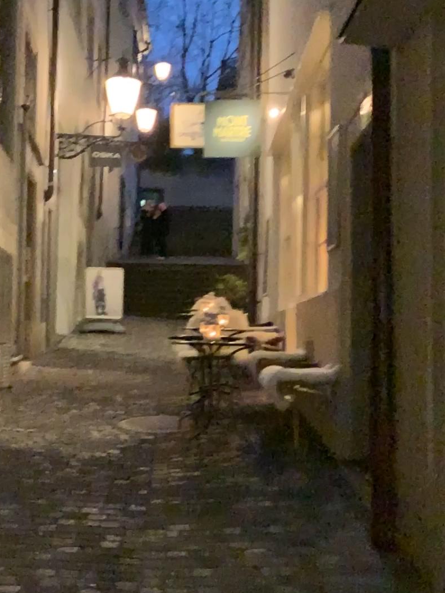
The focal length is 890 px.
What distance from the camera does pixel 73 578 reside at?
3.51 m

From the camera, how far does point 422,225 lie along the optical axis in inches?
150

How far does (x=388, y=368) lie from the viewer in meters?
4.27

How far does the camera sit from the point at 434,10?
340cm

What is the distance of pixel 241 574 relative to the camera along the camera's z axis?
3.64 meters

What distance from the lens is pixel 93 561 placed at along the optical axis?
3725 millimetres

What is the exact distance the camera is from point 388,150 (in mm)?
4249

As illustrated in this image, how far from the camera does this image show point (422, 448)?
3.77m
